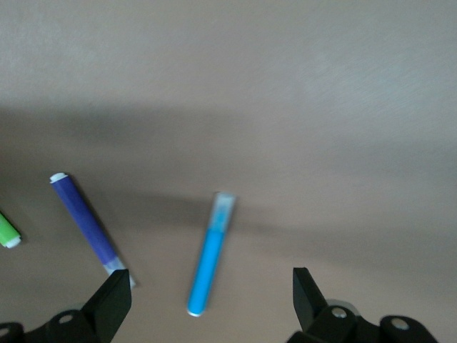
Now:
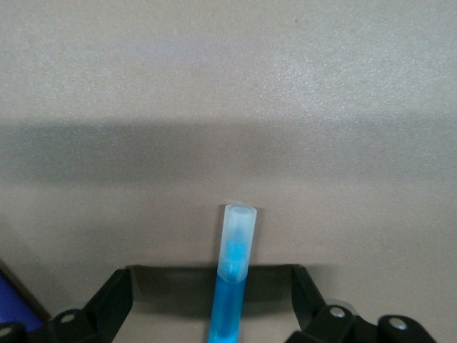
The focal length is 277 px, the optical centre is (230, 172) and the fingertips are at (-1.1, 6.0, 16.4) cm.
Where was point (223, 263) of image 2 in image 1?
[211, 223]
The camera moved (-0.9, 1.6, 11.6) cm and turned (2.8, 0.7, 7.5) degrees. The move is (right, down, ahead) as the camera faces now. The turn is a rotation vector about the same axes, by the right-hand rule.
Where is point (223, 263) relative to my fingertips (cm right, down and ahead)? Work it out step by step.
In image 1: (211, 223)
Lens distortion: small
With the camera's turn undone = (211, 223) rotated by (-2.8, -0.7, -7.5) degrees = (215, 239)
Shift in y = 239 − 263 = -24 px
Pixels from centre = 239 − 172 = 67 px
Depth = (focal length × move down − pixels from centre × move ahead) / shift = (277 × 1.6 − 67 × 11.6) / (-24) = (443.2 − 777.2) / (-24) = -334 / (-24) = 13.9 cm
Right of the camera = (x − centre x) × depth / focal length = (223 − 230) × 13.9 / 277 = -0.4 cm
Down from the camera = (y − centre y) × depth / focal length = (263 − 172) × 13.9 / 277 = 4.6 cm
Offset = (right, down, depth) − fingertips = (-0.4, 4.6, 13.9) − (-1.1, 6.0, 16.4) = (0.7, -1.4, -2.5) cm
Would closing now pinch that exact spot? maybe
